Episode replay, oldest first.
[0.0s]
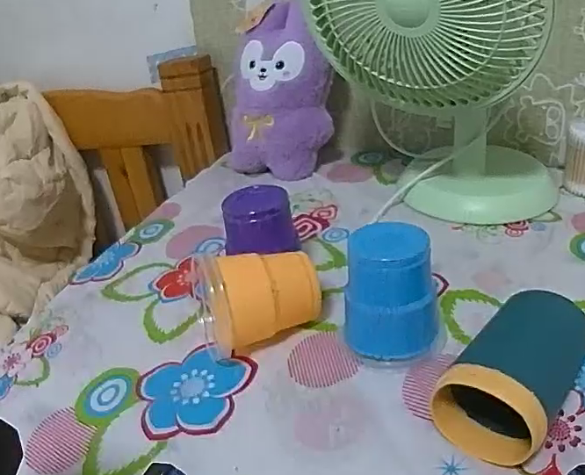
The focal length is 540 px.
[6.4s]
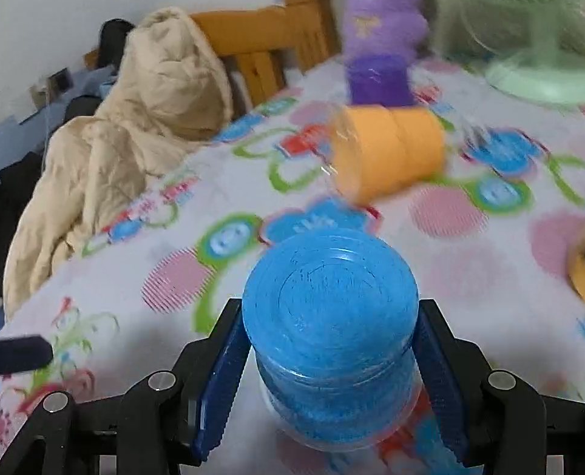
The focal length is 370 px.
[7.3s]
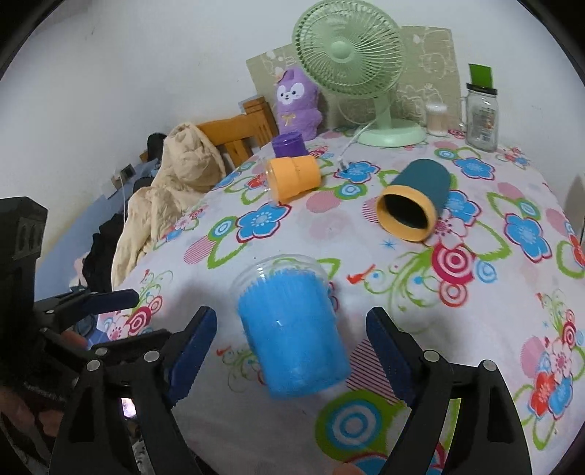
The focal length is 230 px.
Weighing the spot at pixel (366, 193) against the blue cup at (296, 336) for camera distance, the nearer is the blue cup at (296, 336).
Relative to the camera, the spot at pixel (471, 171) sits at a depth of 267 millimeters.
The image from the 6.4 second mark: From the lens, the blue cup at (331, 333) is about 103 millimeters away.
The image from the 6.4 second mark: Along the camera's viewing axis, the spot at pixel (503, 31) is 427 millimeters out.
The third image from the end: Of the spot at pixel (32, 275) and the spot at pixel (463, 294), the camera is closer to the spot at pixel (463, 294).
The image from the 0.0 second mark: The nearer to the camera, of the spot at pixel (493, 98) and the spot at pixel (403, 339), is the spot at pixel (403, 339).
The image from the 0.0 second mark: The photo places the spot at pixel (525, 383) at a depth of 247 millimeters.
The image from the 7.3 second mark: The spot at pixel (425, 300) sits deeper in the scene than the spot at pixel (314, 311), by 36 millimeters.
